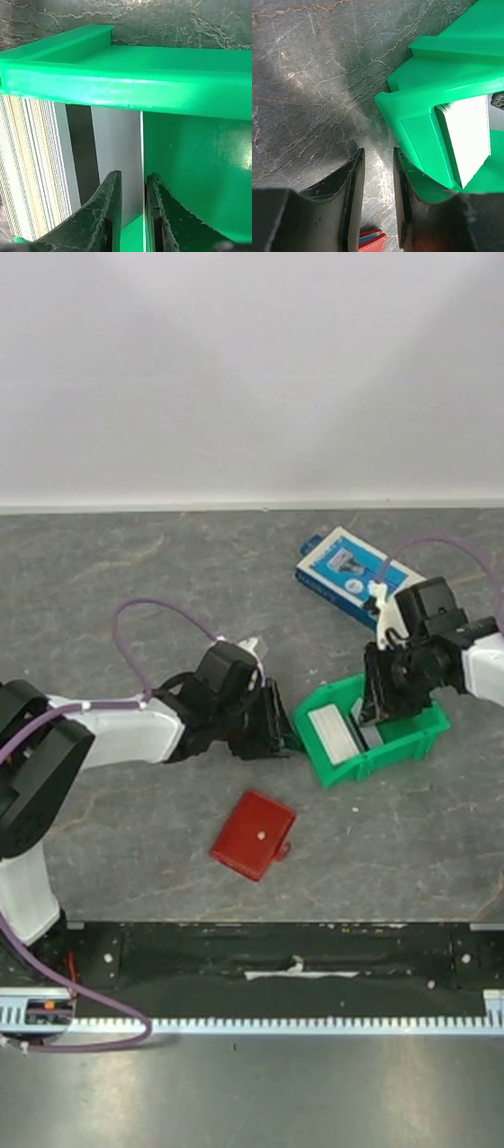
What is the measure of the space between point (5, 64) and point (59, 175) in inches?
2.22

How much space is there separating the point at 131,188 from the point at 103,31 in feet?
0.255

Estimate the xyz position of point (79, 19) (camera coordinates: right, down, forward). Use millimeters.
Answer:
(-23, -53, 179)

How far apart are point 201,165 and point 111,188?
69 millimetres

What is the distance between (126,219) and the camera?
177 millimetres

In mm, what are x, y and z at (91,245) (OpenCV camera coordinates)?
(-7, 25, 74)

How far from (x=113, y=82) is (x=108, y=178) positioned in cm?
5.0

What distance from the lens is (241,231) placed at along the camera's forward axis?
0.588 feet

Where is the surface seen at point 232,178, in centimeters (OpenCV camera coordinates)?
(5.3, 2.6, 17.2)

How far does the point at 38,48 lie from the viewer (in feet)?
0.449

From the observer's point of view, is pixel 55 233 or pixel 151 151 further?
pixel 151 151

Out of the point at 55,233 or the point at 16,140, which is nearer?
the point at 55,233

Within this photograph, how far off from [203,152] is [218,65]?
5.6cm

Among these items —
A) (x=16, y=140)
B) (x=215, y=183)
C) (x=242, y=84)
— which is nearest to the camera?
(x=242, y=84)

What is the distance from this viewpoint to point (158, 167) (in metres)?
0.183

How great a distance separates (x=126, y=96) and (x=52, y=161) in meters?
0.064

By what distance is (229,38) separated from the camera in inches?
6.05

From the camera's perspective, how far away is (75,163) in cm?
15.3

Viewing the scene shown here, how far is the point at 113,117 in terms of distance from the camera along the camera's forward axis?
163 mm

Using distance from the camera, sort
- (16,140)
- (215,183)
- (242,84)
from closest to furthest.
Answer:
(242,84) < (16,140) < (215,183)

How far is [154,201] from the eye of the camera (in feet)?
0.358

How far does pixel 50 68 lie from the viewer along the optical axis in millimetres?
107
